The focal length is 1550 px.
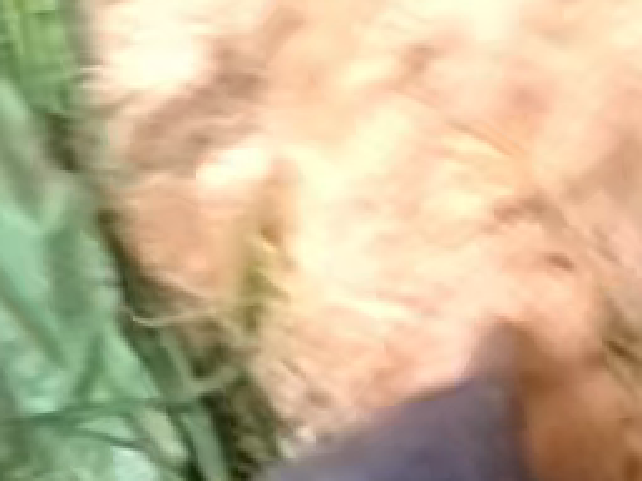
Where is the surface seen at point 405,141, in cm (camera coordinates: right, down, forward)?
(5.2, -6.2, 98.8)

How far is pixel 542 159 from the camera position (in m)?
0.930

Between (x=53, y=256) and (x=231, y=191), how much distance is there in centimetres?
17.1

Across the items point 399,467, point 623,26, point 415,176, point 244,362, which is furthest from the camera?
point 244,362

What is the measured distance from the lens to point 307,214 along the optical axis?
3.524 ft

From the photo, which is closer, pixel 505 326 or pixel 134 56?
pixel 505 326

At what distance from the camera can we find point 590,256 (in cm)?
90.5

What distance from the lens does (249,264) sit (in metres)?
1.135

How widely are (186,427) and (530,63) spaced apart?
430 millimetres

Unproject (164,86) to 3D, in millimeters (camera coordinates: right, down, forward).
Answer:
(-117, -116, 1167)

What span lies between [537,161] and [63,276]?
450 millimetres

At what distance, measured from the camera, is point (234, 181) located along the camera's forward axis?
114.4 cm

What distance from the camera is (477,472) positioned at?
68.1 cm

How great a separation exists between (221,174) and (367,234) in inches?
6.97

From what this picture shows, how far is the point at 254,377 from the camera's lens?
1184 millimetres

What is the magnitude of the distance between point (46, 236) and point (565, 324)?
0.470 meters

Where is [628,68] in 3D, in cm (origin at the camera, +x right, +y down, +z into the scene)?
(15.0, -8.4, 79.1)

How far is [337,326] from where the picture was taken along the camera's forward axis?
1.054m

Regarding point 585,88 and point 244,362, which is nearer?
point 585,88

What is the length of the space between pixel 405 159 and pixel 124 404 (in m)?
0.342

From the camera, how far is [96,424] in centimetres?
120.0

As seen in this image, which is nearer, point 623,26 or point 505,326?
point 623,26

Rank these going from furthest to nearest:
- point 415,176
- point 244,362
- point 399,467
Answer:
point 244,362
point 415,176
point 399,467
